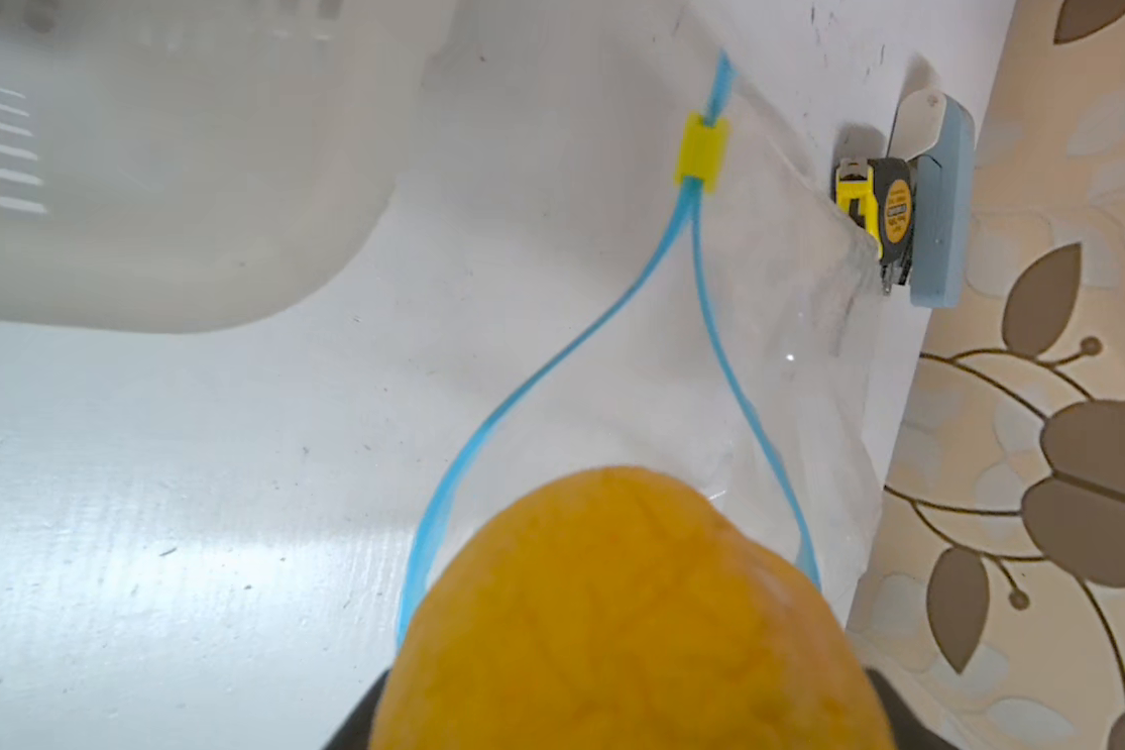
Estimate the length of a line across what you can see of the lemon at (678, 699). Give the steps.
Real span ≈ 4.9 cm
Edges: (382, 699), (876, 699)
Span in the image = 876 - 382 = 494 px
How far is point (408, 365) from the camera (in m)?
0.268
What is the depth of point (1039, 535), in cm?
62.9
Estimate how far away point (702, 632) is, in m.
0.063
